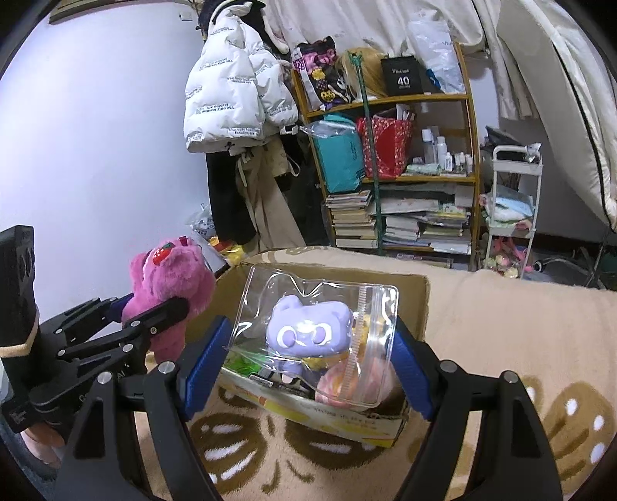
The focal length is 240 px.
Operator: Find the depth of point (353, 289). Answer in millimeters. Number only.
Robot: 114
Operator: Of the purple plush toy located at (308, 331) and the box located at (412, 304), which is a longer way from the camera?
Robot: box
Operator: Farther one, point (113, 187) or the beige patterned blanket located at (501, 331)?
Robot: point (113, 187)
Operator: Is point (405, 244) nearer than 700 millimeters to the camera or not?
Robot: No.
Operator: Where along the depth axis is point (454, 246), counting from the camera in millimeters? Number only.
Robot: 893
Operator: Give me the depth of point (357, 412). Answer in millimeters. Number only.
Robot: 122
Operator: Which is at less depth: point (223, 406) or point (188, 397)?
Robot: point (188, 397)
